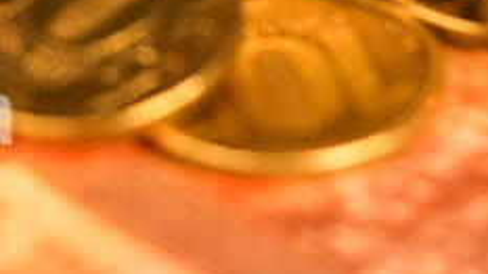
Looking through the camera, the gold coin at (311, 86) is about 13.7 cm away.
